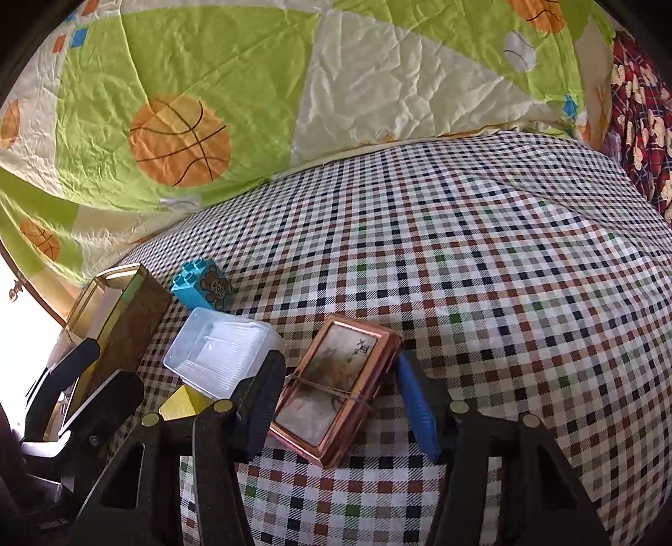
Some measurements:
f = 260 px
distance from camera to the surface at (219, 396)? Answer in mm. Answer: 116 mm
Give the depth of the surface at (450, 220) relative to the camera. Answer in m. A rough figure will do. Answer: 0.18 m
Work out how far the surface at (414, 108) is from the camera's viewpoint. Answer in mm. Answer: 247 mm
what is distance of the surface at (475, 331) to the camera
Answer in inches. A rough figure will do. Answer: 5 in
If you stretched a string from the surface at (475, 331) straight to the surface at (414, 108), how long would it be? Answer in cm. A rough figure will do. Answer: 27 cm
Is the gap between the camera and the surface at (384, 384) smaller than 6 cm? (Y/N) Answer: N
